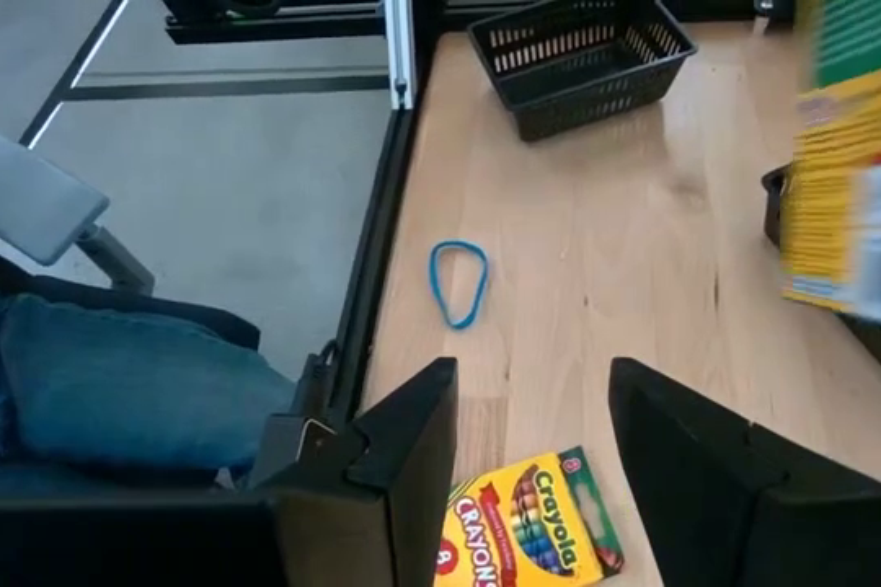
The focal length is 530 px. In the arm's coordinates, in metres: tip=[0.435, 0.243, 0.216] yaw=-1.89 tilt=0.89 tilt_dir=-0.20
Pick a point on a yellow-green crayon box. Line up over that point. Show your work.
Yellow-green crayon box: at (527, 530)
Going straight down, the gripper lands at: (562, 516)
Gap right in the image ~ -0.020 m
Gap up in the image ~ -0.008 m
Image right, in the arm's axes = (cos(yaw), sin(yaw)) = (cos(-1.89), sin(-1.89)) = (-0.314, -0.949)
Image up, in the arm's axes = (-sin(yaw), cos(yaw)) = (0.949, -0.314)
Move = gap right * image right + gap up * image up = -0.020 * (-0.314, -0.949) + (-0.008) * (0.949, -0.314) = (-0.001, 0.021) m
Goal = tip + move = (0.435, 0.243) + (-0.001, 0.021) = (0.434, 0.264) m
Distance to move = sqrt((-0.001)**2 + 0.021**2) = 0.021 m
Already lined up (within 0.02 m)? 0.021 >= 0.02, so no
